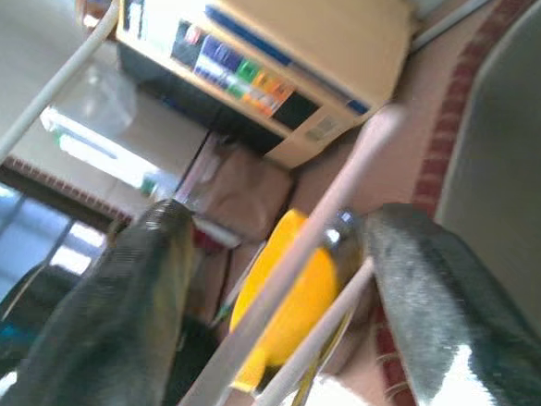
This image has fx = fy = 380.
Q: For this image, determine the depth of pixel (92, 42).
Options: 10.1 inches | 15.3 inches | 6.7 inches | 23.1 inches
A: 15.3 inches
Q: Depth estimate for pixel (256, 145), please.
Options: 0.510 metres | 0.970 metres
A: 0.510 metres
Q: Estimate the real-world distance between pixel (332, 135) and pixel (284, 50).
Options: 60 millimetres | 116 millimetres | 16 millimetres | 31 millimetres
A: 116 millimetres
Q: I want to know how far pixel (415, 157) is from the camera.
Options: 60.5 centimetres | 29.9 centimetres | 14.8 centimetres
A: 29.9 centimetres
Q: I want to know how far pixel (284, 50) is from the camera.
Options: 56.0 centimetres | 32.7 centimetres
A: 32.7 centimetres
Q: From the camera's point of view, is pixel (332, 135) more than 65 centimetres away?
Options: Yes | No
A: No
